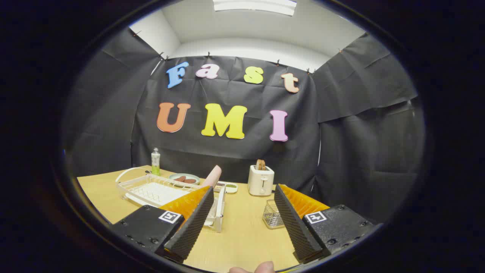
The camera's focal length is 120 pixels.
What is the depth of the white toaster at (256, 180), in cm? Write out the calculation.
Real size ~ 12.9 cm
Edge pixels: (248, 179), (273, 182)
Apparent size = sqrt((273 - 248)**2 + (182 - 179)**2) = 25 px
Distance = focal length * real size / apparent size = 120 * 12.9 / 25 = 61.9 cm
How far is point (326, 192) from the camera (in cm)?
73.5
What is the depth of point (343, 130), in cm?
69.5
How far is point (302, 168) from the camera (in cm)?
93.8
